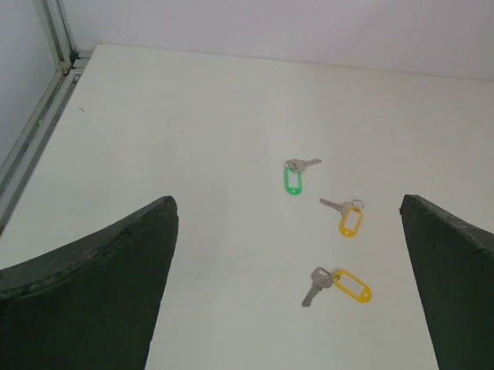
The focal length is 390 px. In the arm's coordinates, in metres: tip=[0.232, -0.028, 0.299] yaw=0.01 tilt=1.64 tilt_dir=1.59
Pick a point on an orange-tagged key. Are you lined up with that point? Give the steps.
Orange-tagged key: at (348, 283)
Spot straight below the gripper: below the picture
Offset right in the picture: about 0.112 m
Offset up in the picture: about 0.112 m
Picture right, in the arm's axes = (cos(yaw), sin(yaw)) = (cos(0.01), sin(0.01)) = (1.000, 0.010)
Picture up, in the arm's axes = (-sin(yaw), cos(yaw)) = (-0.010, 1.000)
Move = offset right * picture right + offset up * picture up = 0.112 * (1.000, 0.010) + 0.112 * (-0.010, 1.000) = (0.111, 0.113) m
Goal = tip + move = (0.232, -0.028) + (0.111, 0.113) = (0.343, 0.085) m
Distance to move = sqrt(0.111^2 + 0.113^2) = 0.158 m
Lined up (within 0.02 m)? 0.158 >= 0.02, so no
